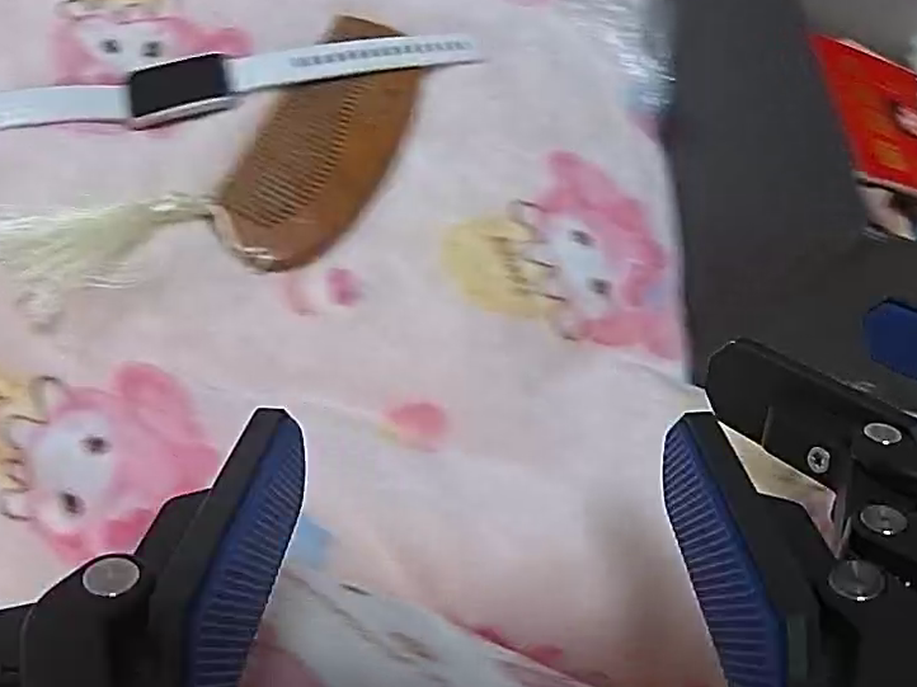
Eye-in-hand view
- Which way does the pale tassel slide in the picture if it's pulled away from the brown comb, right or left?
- Left
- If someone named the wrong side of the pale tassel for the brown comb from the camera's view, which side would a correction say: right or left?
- Right
